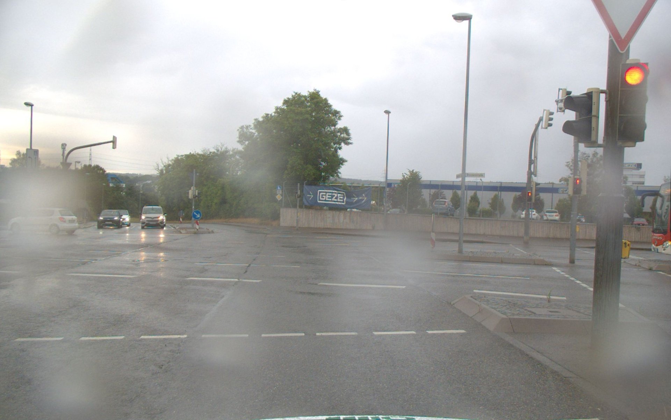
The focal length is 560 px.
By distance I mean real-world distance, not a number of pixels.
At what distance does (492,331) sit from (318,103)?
42355mm

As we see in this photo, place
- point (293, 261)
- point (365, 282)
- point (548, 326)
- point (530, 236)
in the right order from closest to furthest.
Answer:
1. point (548, 326)
2. point (365, 282)
3. point (293, 261)
4. point (530, 236)

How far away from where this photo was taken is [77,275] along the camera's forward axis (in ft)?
42.8

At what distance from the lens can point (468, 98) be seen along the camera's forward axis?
65.1 feet

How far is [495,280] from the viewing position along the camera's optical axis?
510 inches

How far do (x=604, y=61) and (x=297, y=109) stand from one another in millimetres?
42942

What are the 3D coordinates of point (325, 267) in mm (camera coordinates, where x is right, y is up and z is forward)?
(-425, -1571, 15383)

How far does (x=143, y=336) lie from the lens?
6802 mm

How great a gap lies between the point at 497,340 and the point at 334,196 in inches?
1434

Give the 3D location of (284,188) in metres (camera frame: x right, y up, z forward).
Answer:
(-4.70, 1.40, 47.08)

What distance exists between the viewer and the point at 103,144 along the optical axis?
41.3m

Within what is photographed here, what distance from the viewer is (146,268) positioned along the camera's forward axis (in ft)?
48.4

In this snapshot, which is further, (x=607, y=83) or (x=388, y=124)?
(x=388, y=124)

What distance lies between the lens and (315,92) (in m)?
49.6

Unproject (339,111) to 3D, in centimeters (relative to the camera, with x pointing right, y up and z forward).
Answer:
(-15, 815, 5072)

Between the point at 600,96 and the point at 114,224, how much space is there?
45.8m

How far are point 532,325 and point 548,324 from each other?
0.23 metres

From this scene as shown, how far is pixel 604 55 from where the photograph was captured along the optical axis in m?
6.31

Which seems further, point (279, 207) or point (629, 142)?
point (279, 207)

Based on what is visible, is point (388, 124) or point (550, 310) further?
point (388, 124)

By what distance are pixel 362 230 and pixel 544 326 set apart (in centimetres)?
3129

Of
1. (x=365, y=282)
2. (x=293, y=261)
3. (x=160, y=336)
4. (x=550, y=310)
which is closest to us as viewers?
(x=160, y=336)

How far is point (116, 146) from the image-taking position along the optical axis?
136ft
